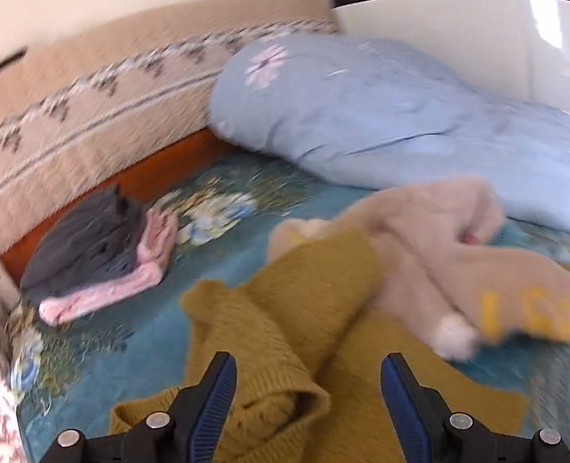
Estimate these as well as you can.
Prompt: What distance separates the surface at (181,279) from the camera? A rough figure will do.
Response: About 54 cm.

Prompt: How far into the scene is the beige headboard cover seen at (79,114), counting from the camera? A rough figure will do.
Response: About 75 cm.

Prompt: The pale blue duvet seen at (403,125): less than 27 cm from camera?
Response: Nope.

